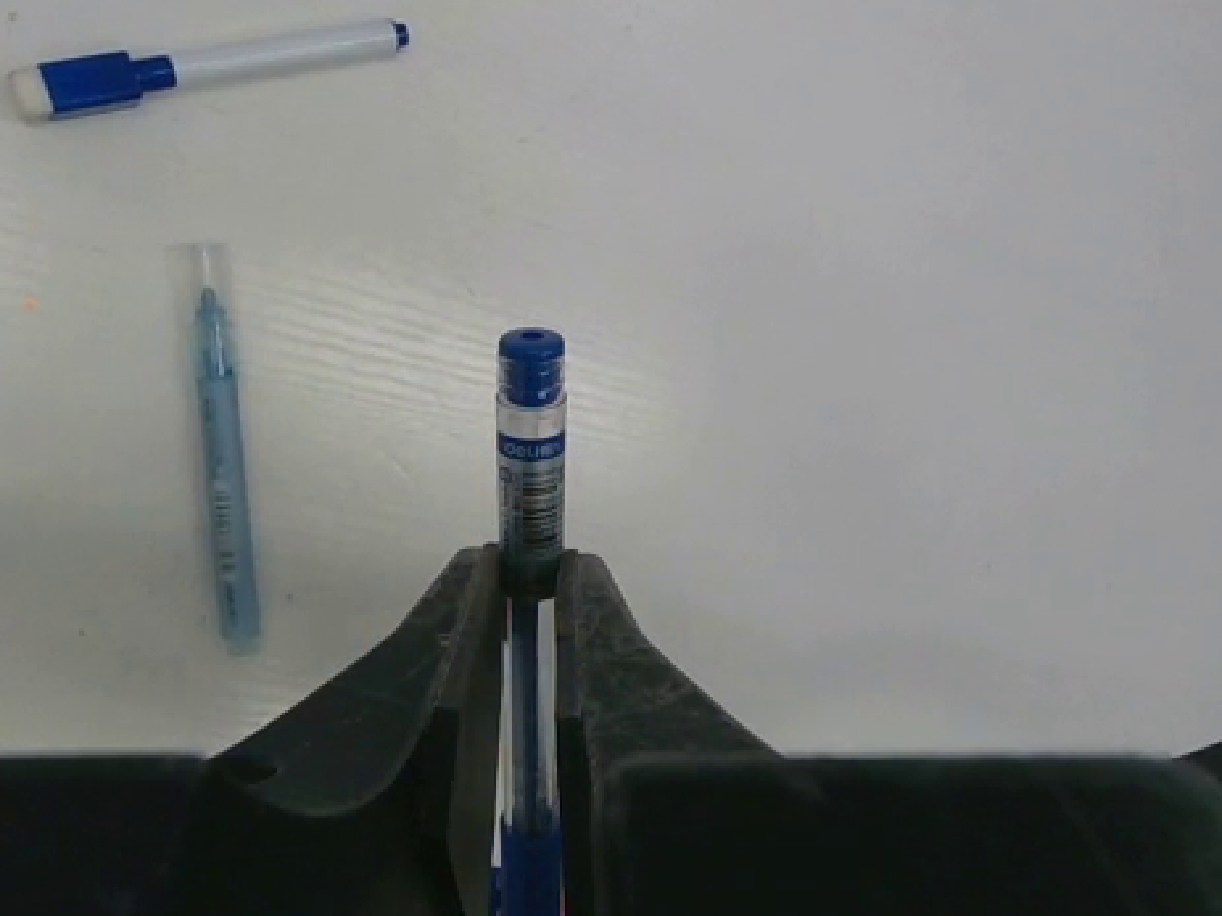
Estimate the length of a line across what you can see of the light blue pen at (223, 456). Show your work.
True size: about 11.0 cm
Edge pixels: (207, 278), (241, 651)
Apparent size = sqrt((241 - 207)^2 + (651 - 278)^2) = 375 px
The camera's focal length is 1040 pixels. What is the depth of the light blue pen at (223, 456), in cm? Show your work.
Depth = focal length * true size / apparent size = 1040 * 11.0 / 375 = 30.5 cm
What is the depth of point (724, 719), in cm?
8.5
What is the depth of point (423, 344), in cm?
32.9
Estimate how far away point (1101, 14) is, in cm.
47.0
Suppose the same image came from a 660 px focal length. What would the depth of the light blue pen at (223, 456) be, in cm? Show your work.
Depth = focal length * true size / apparent size = 660 * 11.0 / 375 = 19.4 cm
